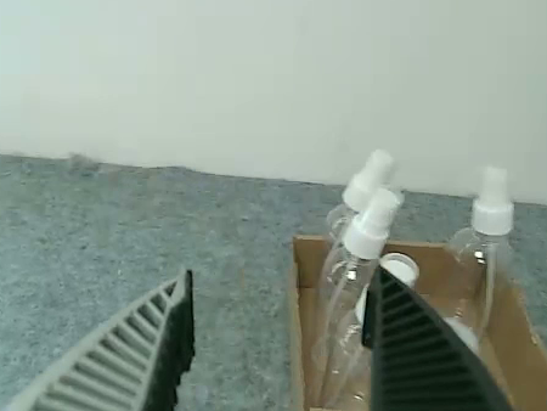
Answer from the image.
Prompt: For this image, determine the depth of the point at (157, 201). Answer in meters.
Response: 0.532 meters

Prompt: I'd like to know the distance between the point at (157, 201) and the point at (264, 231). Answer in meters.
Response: 0.111 meters

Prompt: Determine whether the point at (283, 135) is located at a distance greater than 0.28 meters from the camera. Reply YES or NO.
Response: YES

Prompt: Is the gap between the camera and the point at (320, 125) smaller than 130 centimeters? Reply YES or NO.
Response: YES

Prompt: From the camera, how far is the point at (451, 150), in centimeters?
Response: 61.3 centimeters

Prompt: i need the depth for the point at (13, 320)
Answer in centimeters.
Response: 40.8 centimeters

